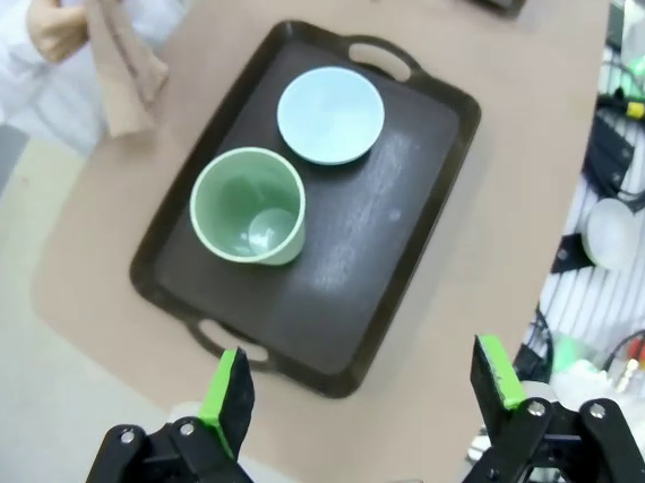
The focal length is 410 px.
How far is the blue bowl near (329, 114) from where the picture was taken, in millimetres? About 433 millimetres.
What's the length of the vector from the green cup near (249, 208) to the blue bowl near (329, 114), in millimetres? About 132 millimetres.
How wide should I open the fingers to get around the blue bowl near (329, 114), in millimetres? About 114 millimetres.
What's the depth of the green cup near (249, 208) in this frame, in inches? About 16.7 inches.
